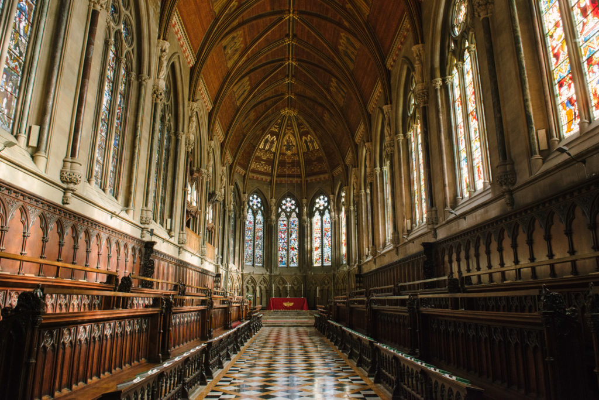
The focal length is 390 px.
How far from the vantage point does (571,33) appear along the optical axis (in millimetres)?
7309

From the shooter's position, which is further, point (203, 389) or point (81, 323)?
point (203, 389)

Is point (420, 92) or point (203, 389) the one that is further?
point (420, 92)

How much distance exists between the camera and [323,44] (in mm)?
22797

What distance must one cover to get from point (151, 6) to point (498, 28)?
433 inches

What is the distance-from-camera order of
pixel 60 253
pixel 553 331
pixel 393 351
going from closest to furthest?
pixel 553 331 < pixel 393 351 < pixel 60 253

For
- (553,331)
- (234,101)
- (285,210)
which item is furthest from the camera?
(285,210)

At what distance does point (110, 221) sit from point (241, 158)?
23030 millimetres

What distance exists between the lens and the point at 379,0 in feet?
54.7

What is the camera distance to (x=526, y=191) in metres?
8.06

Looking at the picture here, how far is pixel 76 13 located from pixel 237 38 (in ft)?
42.4

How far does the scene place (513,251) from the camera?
8.34 meters

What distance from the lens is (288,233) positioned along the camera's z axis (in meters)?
35.0

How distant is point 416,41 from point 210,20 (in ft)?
31.4

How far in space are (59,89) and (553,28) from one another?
10.3 m

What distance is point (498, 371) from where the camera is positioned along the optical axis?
5.18 metres

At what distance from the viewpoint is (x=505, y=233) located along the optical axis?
348 inches

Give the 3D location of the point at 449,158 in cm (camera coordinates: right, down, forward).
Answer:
(490, -136, 1281)

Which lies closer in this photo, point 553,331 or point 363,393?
point 553,331

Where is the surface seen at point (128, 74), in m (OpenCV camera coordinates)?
(-5.64, -4.16, 12.99)

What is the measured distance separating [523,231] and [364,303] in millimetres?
6811

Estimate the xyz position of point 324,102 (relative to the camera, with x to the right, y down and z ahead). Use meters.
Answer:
(1.79, -6.86, 27.58)

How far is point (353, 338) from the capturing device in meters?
10.4
